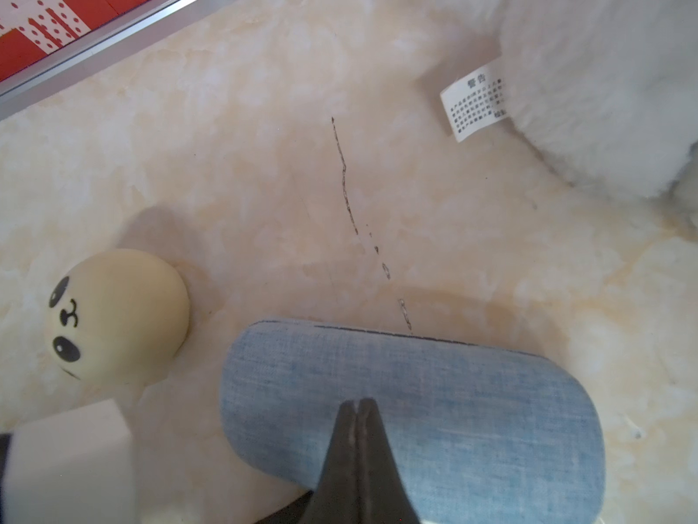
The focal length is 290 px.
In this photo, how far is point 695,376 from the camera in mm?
124

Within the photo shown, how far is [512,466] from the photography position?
98mm

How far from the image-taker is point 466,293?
147 millimetres

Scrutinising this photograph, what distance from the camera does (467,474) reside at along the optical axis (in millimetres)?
100

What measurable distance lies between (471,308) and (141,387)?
20.0cm

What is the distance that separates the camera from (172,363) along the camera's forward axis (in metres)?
0.182

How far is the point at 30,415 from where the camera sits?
0.201 meters

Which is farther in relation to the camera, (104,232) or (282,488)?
(104,232)

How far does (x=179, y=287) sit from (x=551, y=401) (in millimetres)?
186

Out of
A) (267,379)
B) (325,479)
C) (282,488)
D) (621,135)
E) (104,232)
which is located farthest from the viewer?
(104,232)

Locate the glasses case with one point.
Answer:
(455, 408)

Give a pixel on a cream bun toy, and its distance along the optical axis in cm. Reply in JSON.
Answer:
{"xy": [114, 317], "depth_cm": 14.8}

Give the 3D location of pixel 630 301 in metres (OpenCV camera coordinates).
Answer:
(0.129, 0.017, 0.132)

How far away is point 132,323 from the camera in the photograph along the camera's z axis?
15.2cm

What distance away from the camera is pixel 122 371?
15.4 centimetres

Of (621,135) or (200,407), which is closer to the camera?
(621,135)

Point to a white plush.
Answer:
(635, 90)

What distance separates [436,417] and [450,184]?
0.105m

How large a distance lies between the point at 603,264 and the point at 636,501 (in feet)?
0.315

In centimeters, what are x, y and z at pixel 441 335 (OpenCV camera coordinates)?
(4.7, 3.4, 14.8)
